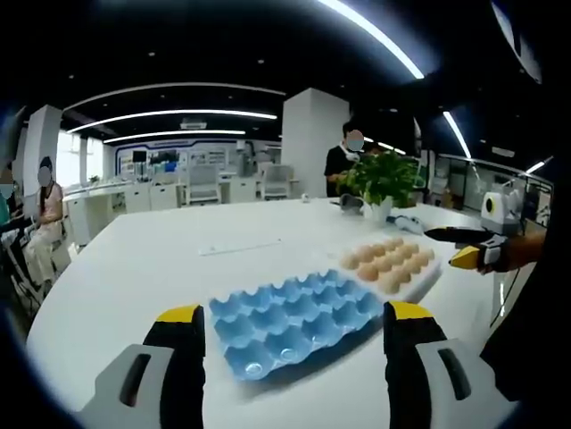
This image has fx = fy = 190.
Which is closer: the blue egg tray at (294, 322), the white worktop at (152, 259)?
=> blue egg tray
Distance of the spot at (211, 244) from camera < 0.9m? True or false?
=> True
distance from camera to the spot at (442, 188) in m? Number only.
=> 4.954
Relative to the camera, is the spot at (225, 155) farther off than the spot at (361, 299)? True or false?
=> True
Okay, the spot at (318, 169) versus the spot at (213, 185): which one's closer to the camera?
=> spot at (213, 185)
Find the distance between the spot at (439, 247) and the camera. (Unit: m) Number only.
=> 0.523
